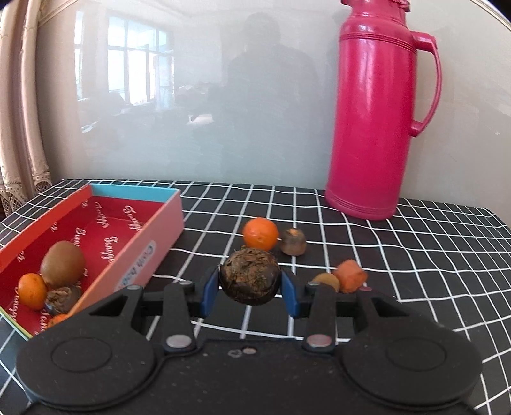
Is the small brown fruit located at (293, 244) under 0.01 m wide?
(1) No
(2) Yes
1
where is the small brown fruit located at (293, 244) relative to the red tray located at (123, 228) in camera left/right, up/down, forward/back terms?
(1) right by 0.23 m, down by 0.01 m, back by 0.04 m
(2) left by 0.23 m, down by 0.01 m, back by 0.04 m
1
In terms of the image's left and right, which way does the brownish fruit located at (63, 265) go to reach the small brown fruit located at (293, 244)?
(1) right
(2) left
1
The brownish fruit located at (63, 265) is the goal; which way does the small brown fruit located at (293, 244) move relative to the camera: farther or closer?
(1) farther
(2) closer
2
